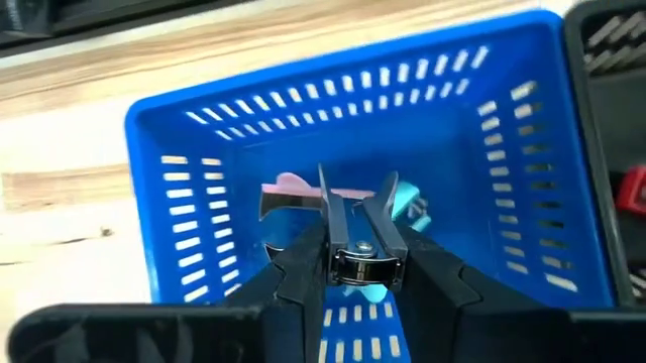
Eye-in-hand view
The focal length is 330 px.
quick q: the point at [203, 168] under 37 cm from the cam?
yes
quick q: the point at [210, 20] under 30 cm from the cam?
yes
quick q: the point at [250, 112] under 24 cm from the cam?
yes
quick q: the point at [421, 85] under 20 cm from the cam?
yes
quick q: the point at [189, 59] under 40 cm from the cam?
yes
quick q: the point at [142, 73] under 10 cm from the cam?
no
